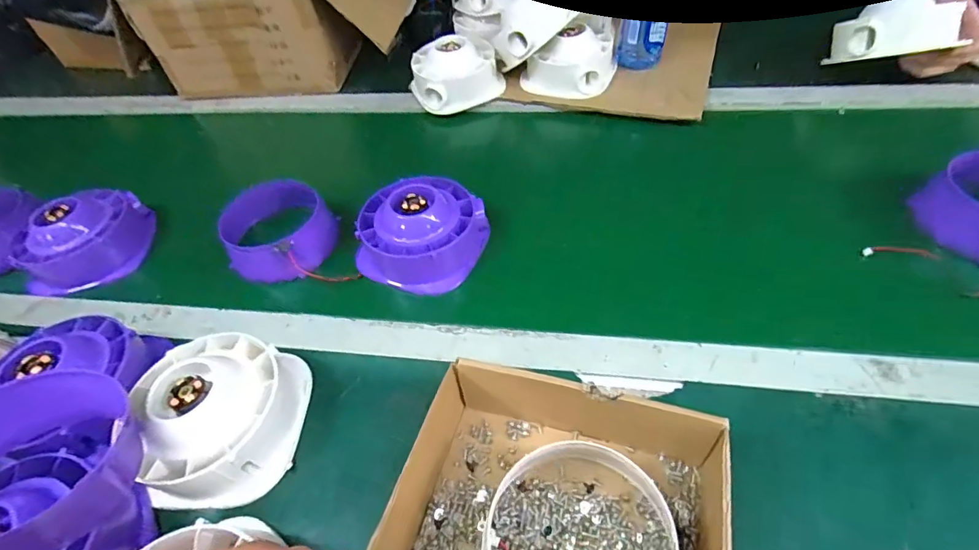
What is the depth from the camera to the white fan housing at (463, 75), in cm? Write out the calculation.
Opposite edges: (409, 84), (505, 84)
Real size across the view ≈ 14.8 cm
Size in the image = 505 − 409 = 96 px
Focal length ≈ 470 px
Depth = focal length × real size ÷ size in the image = 470 × 14.8 ÷ 96 = 72.5 cm
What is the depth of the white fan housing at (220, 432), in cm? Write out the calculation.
Opposite edges: (129, 396), (311, 396)
Real size across the view ≈ 14.9 cm
Size in the image = 311 − 129 = 182 px
Depth = focal length × real size ÷ size in the image = 470 × 14.9 ÷ 182 = 38.5 cm
